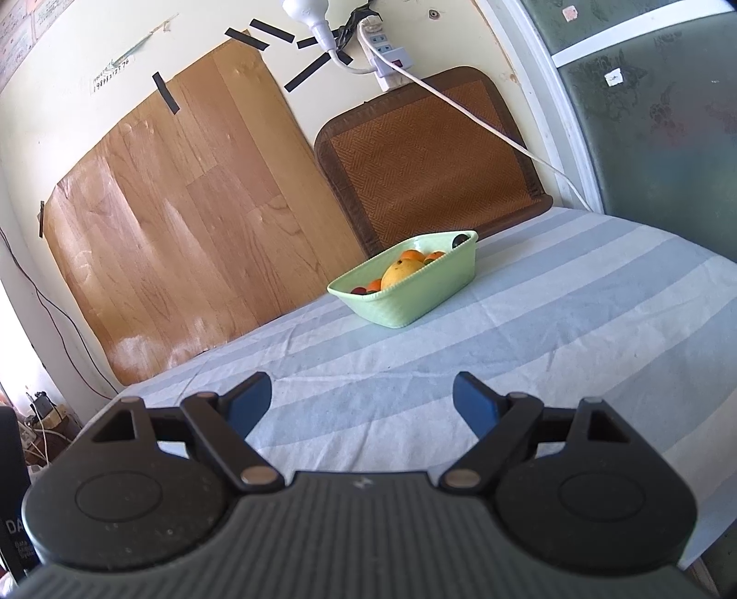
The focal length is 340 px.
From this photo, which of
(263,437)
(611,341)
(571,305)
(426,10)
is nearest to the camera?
(611,341)

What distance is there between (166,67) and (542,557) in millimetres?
864

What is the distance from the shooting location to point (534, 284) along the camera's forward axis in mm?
332

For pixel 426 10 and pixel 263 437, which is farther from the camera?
pixel 426 10

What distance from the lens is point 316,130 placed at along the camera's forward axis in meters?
0.60

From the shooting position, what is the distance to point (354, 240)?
0.67 meters

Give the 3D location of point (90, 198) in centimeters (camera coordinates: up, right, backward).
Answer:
(23.6, -65.2, -62.2)

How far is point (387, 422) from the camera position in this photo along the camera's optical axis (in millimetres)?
258

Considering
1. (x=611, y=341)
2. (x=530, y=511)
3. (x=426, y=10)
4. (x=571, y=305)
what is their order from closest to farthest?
(x=530, y=511)
(x=611, y=341)
(x=571, y=305)
(x=426, y=10)

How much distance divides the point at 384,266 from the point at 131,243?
59.2 cm

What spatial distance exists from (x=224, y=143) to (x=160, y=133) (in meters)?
0.16

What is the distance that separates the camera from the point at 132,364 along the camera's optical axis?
30.00 inches

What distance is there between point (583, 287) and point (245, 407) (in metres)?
0.31

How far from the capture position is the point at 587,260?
0.32 meters

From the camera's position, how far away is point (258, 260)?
687mm

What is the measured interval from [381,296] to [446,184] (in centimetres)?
36.4

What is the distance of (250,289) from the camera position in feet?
2.32

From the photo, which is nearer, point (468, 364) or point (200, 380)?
point (468, 364)

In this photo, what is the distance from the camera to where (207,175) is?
62.7 centimetres

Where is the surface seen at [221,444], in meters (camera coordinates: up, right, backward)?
(-0.032, -0.030, -0.065)

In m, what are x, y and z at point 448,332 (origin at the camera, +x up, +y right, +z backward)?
(-0.037, 0.088, -0.333)

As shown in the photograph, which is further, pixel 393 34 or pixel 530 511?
pixel 393 34

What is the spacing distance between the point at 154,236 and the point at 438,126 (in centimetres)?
64.2
